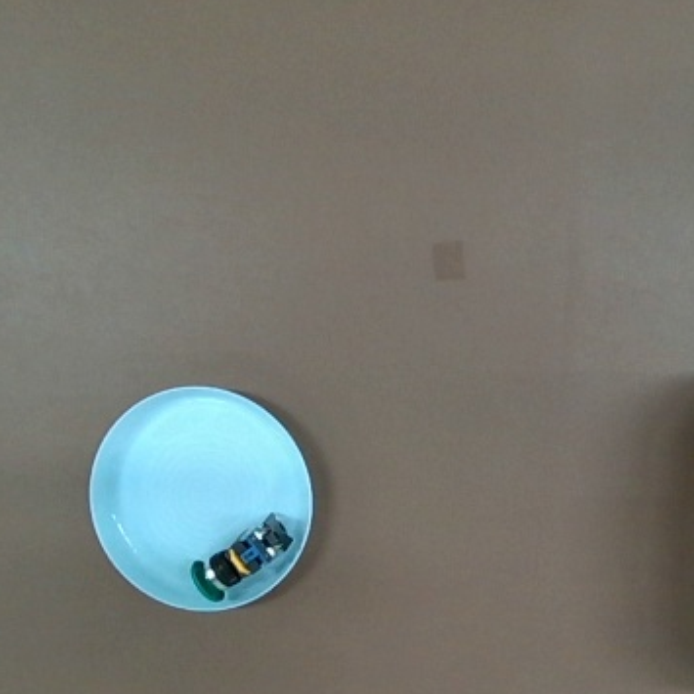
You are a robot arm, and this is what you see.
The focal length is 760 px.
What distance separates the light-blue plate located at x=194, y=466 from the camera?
Measured from the camera, the light-blue plate located at x=194, y=466 is 62.6 cm away.
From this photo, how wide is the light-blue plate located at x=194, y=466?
Side to side, the width of the light-blue plate located at x=194, y=466 is about 18.3 cm.
